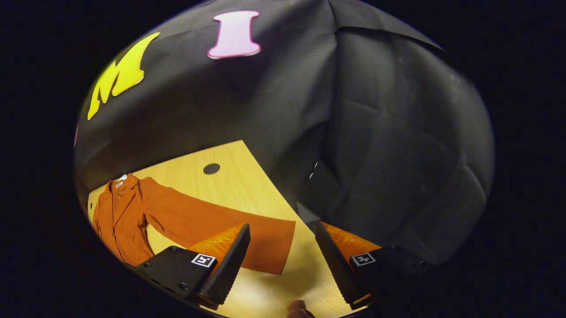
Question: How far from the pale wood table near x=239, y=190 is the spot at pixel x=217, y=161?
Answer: around 16.3 cm

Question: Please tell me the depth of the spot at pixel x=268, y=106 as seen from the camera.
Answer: around 47.8 cm

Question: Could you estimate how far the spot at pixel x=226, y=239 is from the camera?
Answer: around 9.8 cm

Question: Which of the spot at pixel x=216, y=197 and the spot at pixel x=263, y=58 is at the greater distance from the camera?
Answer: the spot at pixel x=263, y=58

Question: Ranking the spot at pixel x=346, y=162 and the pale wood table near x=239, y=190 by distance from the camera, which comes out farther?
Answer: the spot at pixel x=346, y=162

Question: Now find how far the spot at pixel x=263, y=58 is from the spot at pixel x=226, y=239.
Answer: around 52.9 cm

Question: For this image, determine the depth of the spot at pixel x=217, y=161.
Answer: around 40.9 cm

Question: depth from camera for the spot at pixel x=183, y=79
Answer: around 25.8 cm

